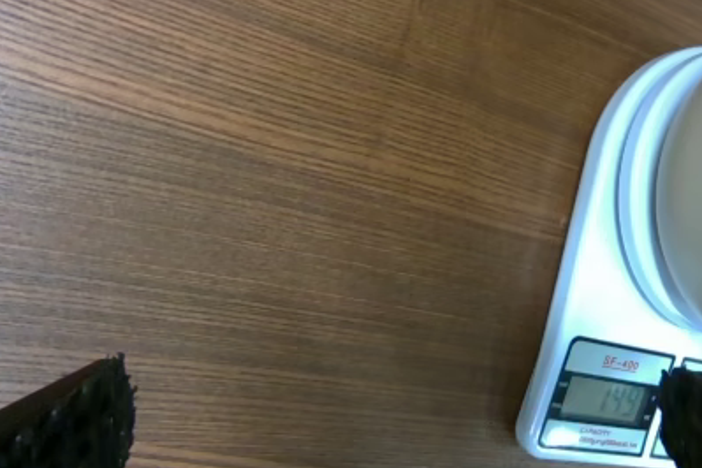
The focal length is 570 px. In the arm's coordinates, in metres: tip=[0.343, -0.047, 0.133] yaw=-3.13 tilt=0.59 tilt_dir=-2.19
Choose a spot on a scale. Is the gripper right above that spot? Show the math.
Scale: at (627, 329)
Where the gripper would land: (278, 279)
Error right in the picture ≈ 0.161 m
Error up in the picture ≈ -0.029 m
Picture right, in the arm's axes = (cos(yaw), sin(yaw)) = (cos(-3.13), sin(-3.13)) = (-1.000, -0.012)
Picture up, in the arm's axes = (-sin(yaw), cos(yaw)) = (0.012, -1.000)
Move = error right × picture right + error up × picture up = 0.161 × (-1.000, -0.012) + (-0.029) × (0.012, -1.000) = (-0.161, 0.027) m
Goal = tip + move = (0.343, -0.047) + (-0.161, 0.027) = (0.182, -0.020) m
Distance to move = √((-0.161)² + 0.027²) = 0.163 m
Lined up (within 0.02 m)? 0.163 ≥ 0.02, so no
